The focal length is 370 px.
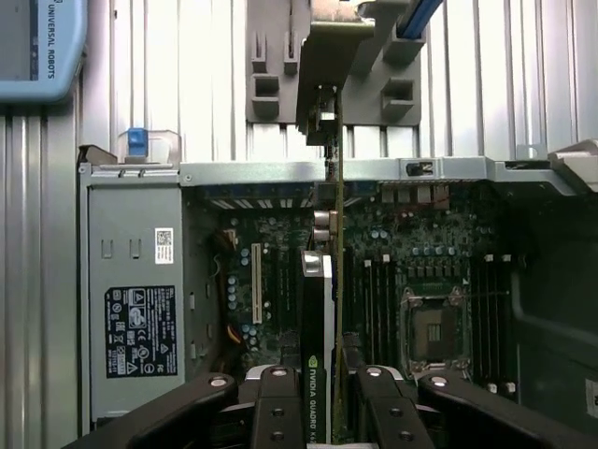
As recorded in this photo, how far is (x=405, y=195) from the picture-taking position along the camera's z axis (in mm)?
402

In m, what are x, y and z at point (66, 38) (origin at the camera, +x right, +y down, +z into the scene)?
(-0.252, -0.207, 0.396)

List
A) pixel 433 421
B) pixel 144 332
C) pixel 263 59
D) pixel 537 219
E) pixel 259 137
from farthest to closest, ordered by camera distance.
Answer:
pixel 259 137 > pixel 263 59 > pixel 537 219 > pixel 144 332 > pixel 433 421

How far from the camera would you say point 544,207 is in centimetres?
35.3

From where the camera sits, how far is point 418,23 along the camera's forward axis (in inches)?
14.85

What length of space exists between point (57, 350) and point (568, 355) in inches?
20.94

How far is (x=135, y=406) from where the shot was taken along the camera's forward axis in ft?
0.848

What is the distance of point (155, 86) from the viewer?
1.427 ft

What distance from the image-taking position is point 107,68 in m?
0.434

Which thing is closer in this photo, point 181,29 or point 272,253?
point 272,253

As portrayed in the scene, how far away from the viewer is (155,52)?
0.438 metres

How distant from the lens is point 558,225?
34.2 centimetres

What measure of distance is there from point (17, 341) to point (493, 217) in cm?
56.4

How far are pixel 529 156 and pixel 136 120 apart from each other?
0.474 meters

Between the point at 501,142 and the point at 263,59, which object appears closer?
the point at 263,59

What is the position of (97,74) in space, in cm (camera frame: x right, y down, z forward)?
(-23.8, -18.4, 43.3)

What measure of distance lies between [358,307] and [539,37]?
1.326ft

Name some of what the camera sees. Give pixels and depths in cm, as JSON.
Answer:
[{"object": "gpu", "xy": [320, 308], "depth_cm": 13.2}]
